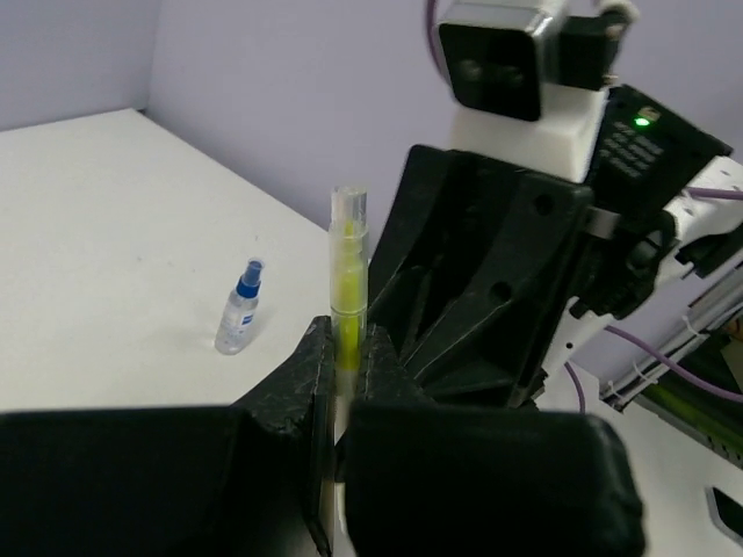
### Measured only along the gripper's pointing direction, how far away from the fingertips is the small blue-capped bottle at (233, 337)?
7.5 inches

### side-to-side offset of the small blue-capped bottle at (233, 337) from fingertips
5.8 inches to the left

